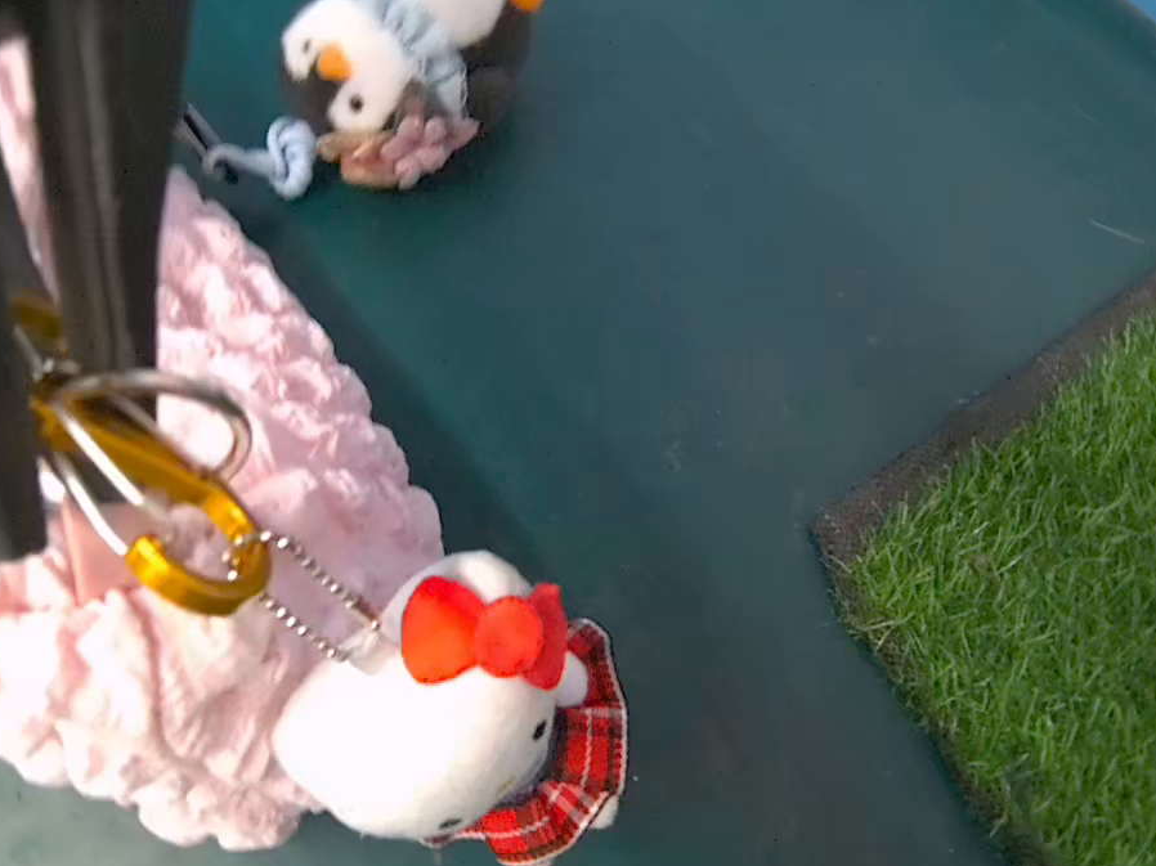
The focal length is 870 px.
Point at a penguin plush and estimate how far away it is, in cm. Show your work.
Location: (406, 49)
Endpoints: (305, 6), (498, 121)
Size in the image = sqrt((498 - 305)**2 + (121 - 6)**2) = 225 px
Physical size ~ 8.8 cm
Depth = focal length * physical size / size in the image = 870 * 8.8 / 225 = 34.0 cm
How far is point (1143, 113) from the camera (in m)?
0.431
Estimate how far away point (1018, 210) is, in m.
0.401
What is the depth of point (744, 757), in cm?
29.2
